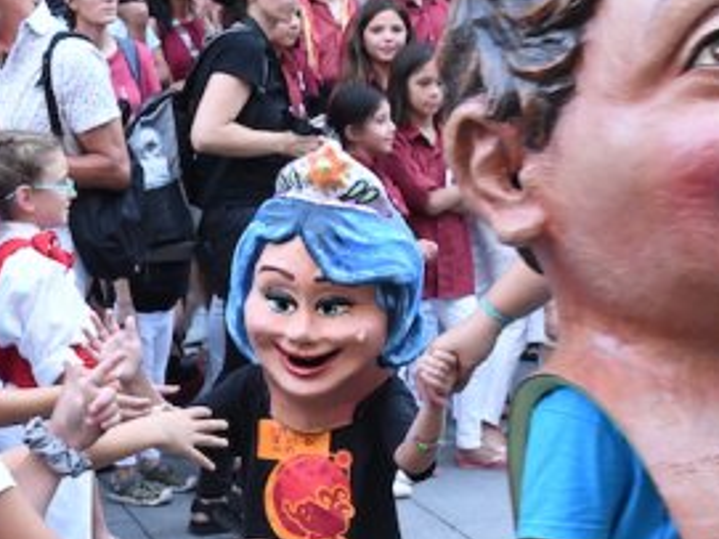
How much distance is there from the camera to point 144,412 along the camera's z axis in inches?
128

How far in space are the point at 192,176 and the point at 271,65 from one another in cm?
51

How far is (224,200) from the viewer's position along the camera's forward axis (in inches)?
251

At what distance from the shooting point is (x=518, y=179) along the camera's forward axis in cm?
249

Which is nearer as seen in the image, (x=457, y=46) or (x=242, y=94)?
(x=457, y=46)

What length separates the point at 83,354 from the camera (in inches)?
165

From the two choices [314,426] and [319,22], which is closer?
[314,426]

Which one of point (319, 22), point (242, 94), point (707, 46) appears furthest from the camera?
point (319, 22)

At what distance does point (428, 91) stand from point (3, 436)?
2.67m

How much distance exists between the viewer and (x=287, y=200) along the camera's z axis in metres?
3.45

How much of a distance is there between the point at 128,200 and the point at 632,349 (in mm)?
3754

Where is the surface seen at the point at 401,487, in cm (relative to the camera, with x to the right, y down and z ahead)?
(15, 79, 650)

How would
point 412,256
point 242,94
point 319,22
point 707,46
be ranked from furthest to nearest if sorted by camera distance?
point 319,22, point 242,94, point 412,256, point 707,46

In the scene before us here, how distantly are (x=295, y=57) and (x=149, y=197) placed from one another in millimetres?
938

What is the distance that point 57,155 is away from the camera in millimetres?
4816

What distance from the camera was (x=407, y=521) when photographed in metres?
6.30

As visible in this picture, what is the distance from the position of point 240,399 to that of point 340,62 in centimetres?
381

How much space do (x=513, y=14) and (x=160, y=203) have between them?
3854mm

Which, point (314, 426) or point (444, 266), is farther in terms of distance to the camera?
point (444, 266)

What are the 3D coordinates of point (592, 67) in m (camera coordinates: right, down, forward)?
(0.30, -0.26, 2.40)

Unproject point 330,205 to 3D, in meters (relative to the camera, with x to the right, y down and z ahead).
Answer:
(-0.06, -0.12, 3.41)

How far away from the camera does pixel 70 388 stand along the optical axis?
9.26 feet

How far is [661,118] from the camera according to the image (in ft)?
7.65
